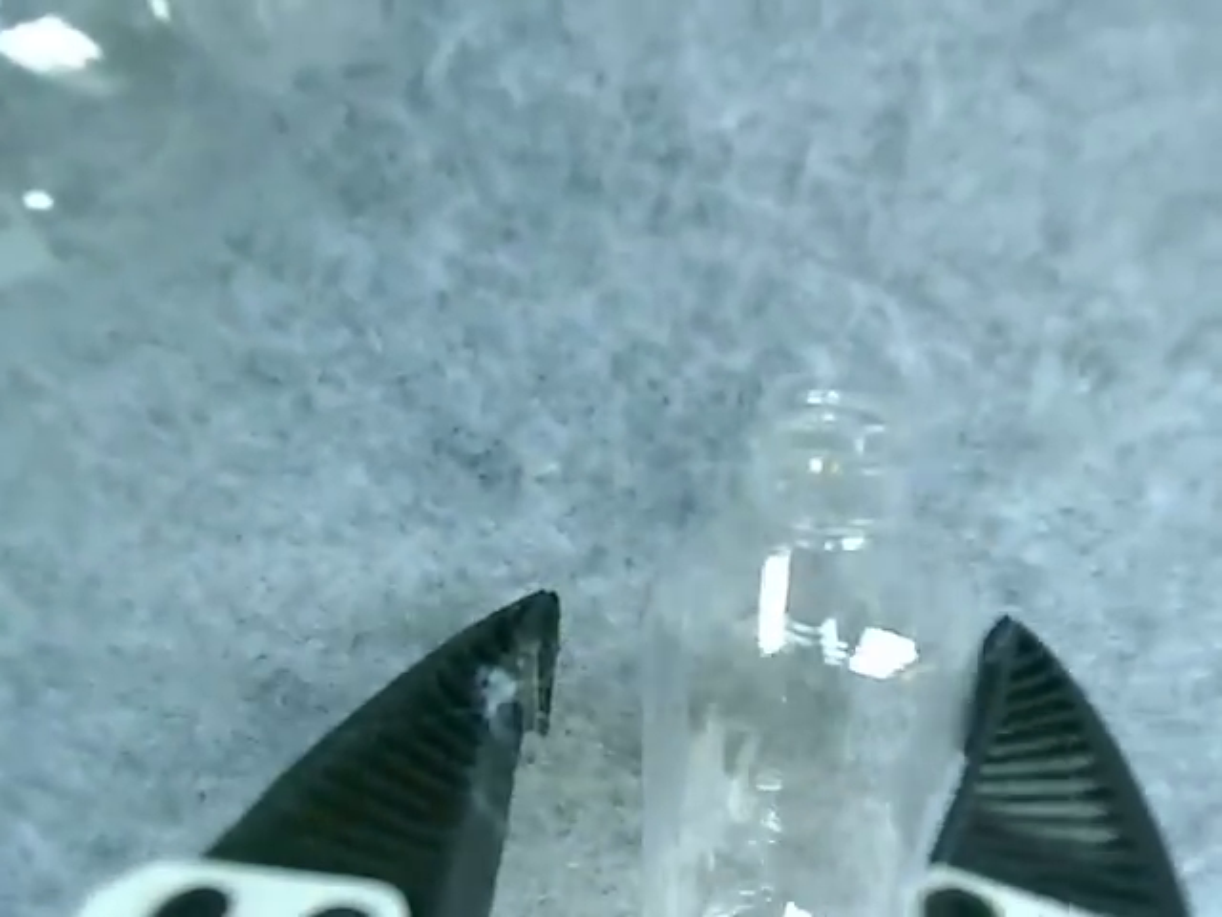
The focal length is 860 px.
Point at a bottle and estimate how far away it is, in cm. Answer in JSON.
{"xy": [804, 707], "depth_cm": 12.7}
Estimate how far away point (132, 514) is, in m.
0.13
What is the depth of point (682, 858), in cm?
14.5
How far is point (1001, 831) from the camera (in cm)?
8.2
